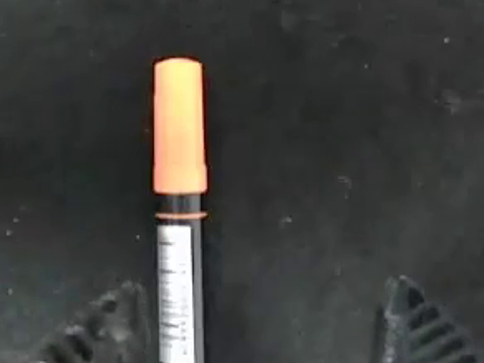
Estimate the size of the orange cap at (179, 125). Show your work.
Actual size ≈ 2.6 cm
Edge pixels: (179, 58), (179, 193)
Apparent size = 193 - 58 = 135 px
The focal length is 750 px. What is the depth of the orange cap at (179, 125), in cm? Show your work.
Distance from the camera = focal length * actual size / apparent size = 750 * 2.6 / 135 = 14.4 cm
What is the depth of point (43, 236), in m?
0.16
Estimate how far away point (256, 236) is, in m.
0.16
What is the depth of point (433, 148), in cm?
16.2
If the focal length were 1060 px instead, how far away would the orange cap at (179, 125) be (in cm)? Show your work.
Distance from the camera = focal length * actual size / apparent size = 1060 * 2.6 / 135 = 20.4 cm
